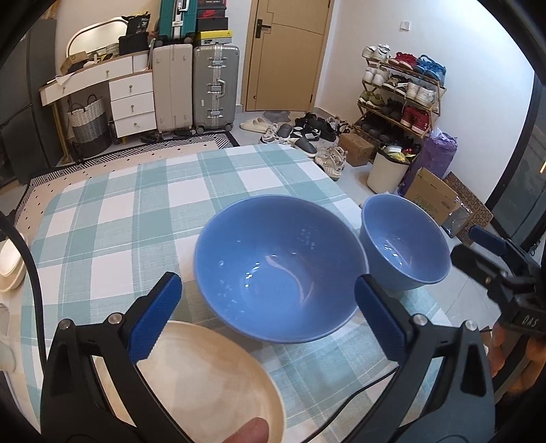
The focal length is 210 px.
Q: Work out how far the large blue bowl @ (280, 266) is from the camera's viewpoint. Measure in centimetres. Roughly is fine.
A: roughly 32 centimetres
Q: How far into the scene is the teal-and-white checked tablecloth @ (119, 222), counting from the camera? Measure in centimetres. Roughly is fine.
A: roughly 38 centimetres
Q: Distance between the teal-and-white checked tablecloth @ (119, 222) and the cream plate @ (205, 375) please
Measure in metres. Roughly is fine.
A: roughly 0.36 metres
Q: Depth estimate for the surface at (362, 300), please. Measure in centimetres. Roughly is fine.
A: roughly 10 centimetres
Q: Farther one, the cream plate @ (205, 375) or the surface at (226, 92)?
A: the surface at (226, 92)
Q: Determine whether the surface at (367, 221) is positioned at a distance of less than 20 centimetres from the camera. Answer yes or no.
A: no
